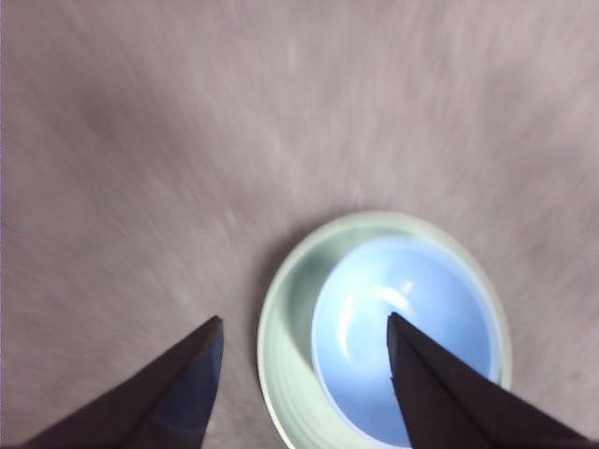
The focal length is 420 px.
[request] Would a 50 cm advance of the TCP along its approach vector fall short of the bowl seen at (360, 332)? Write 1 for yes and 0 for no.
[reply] 0
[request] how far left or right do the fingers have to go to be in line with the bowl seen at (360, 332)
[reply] Best guess: 4.3 cm right.
